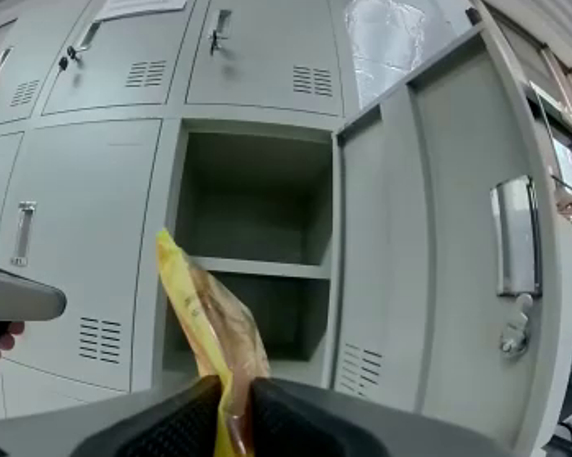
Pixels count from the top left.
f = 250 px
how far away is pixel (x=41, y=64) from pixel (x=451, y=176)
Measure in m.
0.740
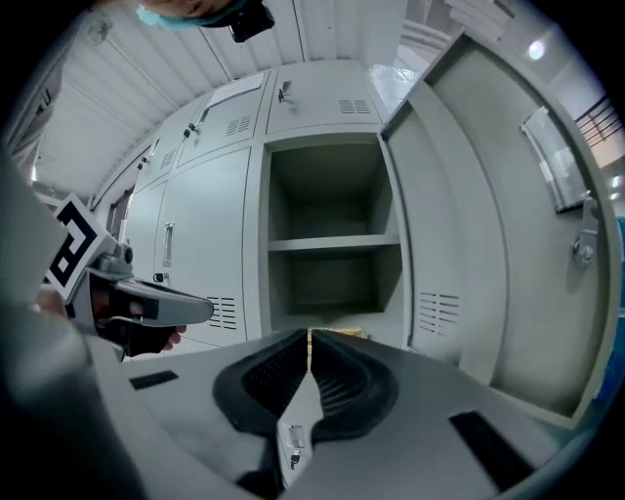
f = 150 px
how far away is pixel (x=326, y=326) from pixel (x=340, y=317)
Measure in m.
0.077
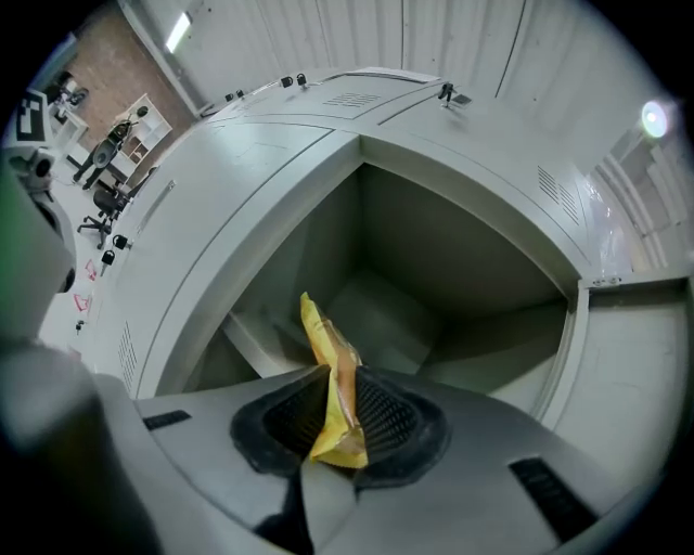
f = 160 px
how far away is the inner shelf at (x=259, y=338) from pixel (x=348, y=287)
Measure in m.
0.350
